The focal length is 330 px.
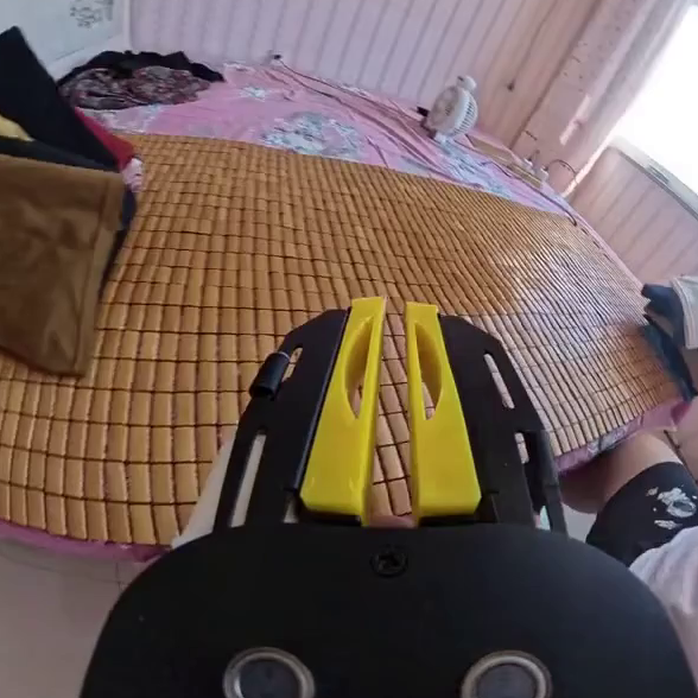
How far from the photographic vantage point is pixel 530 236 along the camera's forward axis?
2.910ft

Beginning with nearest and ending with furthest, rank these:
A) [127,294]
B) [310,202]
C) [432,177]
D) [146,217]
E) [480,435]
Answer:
[480,435] → [127,294] → [146,217] → [310,202] → [432,177]

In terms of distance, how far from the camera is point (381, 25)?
1278 mm

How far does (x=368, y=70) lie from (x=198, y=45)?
98.8 centimetres

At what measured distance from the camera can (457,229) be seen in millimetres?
762

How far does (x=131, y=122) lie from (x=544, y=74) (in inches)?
98.79

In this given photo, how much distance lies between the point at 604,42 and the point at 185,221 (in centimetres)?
270.6

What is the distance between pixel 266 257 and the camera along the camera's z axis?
51.9cm

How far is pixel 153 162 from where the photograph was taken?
1.961 ft

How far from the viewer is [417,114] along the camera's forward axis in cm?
143.1

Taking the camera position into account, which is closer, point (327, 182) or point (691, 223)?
point (327, 182)

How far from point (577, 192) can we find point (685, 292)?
4.945 feet

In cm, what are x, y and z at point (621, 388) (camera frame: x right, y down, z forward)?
(57.8, 10.8, 56.7)

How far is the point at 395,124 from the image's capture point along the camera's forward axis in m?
1.202

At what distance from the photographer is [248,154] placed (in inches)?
27.85

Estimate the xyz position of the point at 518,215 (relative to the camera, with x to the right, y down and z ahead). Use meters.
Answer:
(0.567, -0.444, 0.968)

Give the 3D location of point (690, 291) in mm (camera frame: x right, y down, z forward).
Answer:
(913, -120, 583)

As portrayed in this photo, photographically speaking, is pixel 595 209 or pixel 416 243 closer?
pixel 416 243

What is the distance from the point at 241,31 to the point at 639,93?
7.629 ft

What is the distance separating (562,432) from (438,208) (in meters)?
0.627

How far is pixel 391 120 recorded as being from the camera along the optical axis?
4.023ft

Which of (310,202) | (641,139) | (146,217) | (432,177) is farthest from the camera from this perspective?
(641,139)

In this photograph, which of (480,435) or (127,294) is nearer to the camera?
(480,435)
